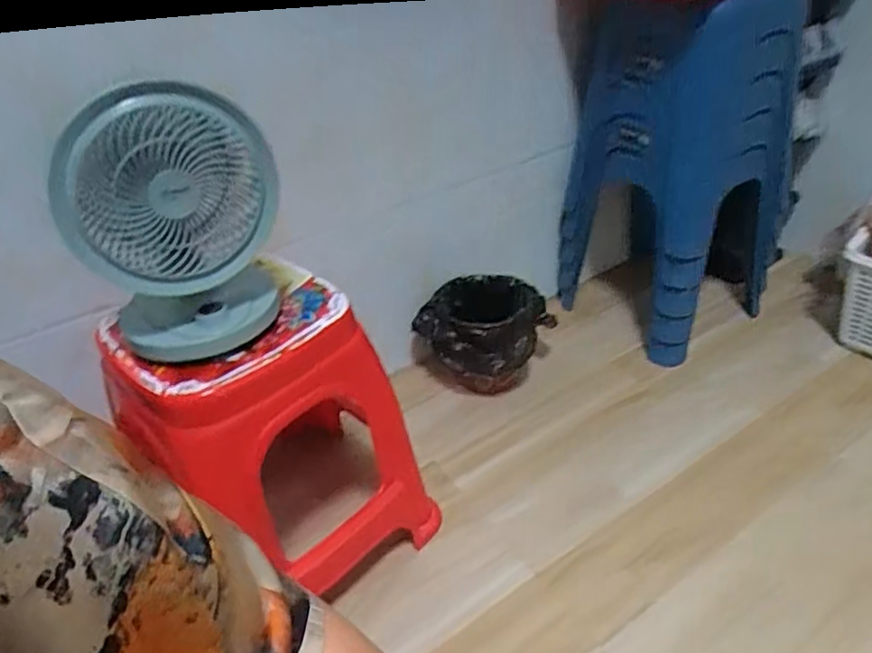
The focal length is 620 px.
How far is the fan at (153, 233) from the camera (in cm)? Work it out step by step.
Edges: (163, 81), (163, 362)
Actual size ≈ 32.3 cm
Apparent size = 362 − 81 = 281 px
Distance = focal length × actual size ÷ apparent size = 620 × 32.3 ÷ 281 = 71.3 cm
